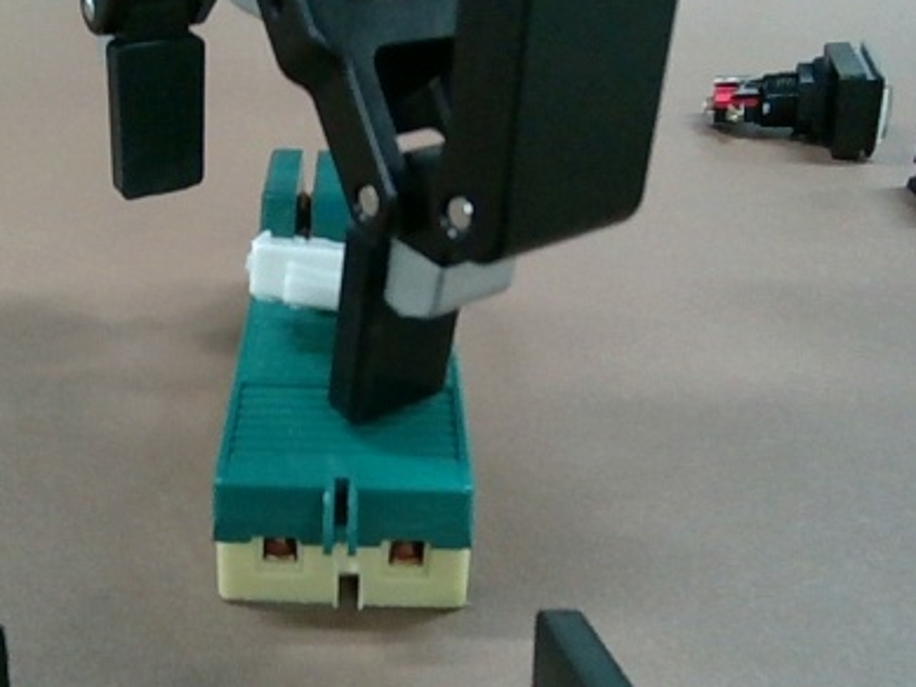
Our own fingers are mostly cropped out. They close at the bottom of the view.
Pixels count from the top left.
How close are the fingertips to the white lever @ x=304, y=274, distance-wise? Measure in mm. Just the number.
70
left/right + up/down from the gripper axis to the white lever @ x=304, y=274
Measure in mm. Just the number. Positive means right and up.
[6, 69]
